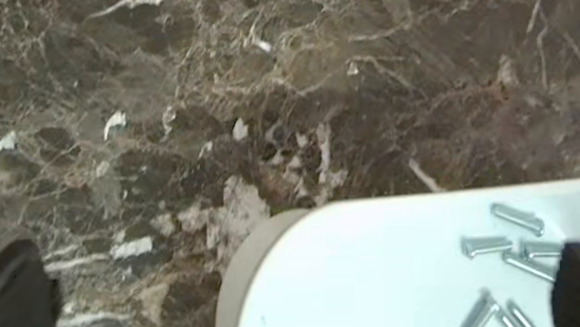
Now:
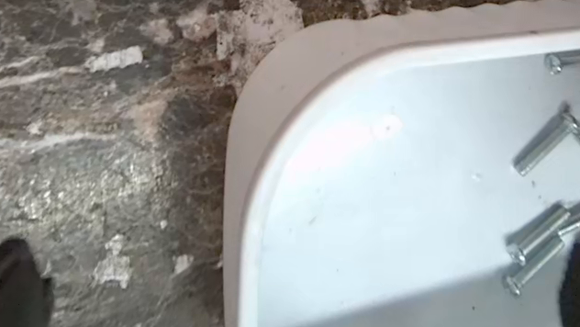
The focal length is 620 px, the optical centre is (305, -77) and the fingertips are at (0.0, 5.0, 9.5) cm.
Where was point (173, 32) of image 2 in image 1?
[175, 225]
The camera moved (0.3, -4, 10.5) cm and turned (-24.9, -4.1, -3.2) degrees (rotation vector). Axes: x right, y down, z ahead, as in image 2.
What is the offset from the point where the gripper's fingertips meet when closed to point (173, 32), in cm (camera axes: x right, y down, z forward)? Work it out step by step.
Match in image 1: (175, 225)
Lens distortion: small, but non-square pixels can throw off triangulation
Estimated depth ~ 21.0 cm
Right of the camera ~ -4.5 cm
Down from the camera ~ 3.5 cm
From the fingertips = (right, down, depth) - fingertips = (-4.5, 3.5, 21.0) - (0.0, 5.0, 9.5) = (-4.5, -1.5, 11.5) cm
Would closing now pinch that exact spot? no
